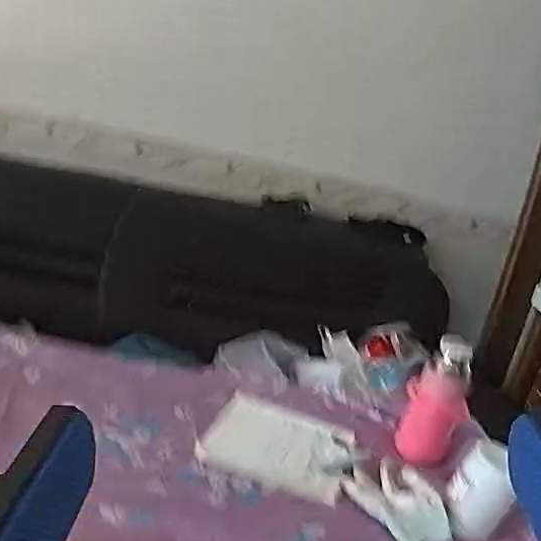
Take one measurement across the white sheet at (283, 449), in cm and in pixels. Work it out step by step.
Actual size ~ 19.4 cm
Edge pixels: (210, 424), (345, 471)
Size in the image = sqrt((345 - 210)**2 + (471 - 424)**2) = 143 px
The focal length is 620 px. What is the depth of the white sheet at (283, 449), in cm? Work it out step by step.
Depth = focal length * actual size / size in the image = 620 * 19.4 / 143 = 84.1 cm
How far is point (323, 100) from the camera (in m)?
1.971
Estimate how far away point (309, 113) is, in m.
1.975
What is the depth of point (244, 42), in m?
1.878
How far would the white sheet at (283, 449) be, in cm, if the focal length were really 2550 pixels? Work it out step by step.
Depth = focal length * actual size / size in the image = 2550 * 19.4 / 143 = 345.9 cm
